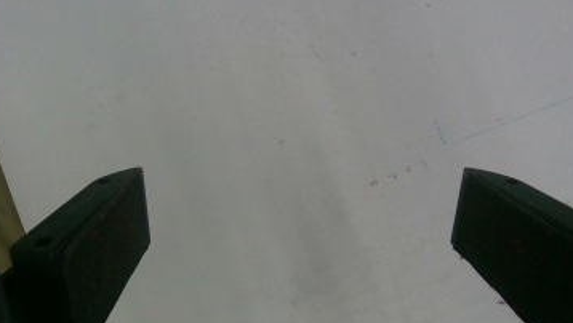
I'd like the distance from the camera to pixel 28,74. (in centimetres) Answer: It's 20.1 cm away.
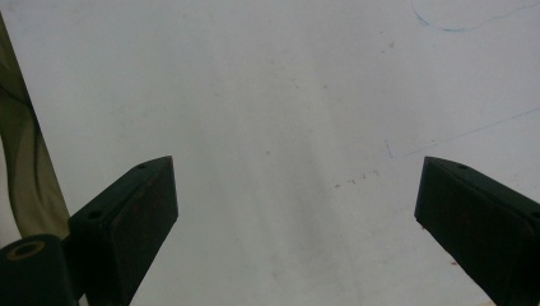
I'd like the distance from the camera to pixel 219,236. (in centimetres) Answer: It's 21.1 cm away.
